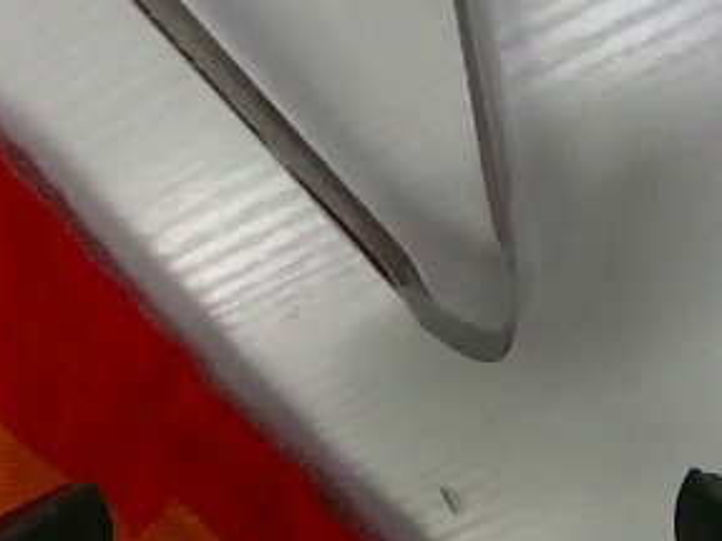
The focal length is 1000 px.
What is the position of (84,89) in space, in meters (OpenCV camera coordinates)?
(-0.056, -0.037, 0.212)

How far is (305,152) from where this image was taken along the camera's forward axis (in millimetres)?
204

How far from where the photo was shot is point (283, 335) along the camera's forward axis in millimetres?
210

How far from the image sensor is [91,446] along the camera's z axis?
0.215 m

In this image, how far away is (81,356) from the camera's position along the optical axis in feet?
0.700

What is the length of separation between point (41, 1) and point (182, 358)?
0.255 ft

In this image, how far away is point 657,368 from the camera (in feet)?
0.642

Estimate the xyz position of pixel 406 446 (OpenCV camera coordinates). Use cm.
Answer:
(1.0, 3.7, 20.8)

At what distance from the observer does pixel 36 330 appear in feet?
0.704

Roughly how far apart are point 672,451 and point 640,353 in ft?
0.071

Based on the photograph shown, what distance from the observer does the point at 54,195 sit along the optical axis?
214mm

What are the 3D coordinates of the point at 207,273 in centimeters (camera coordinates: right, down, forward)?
(-3.2, 0.1, 21.2)

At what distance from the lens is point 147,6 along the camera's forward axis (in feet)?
0.678

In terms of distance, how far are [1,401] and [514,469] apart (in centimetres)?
11.2

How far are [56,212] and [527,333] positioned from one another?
0.100m

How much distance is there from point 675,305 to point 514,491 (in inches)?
2.01

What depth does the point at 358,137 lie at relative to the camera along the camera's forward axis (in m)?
0.201
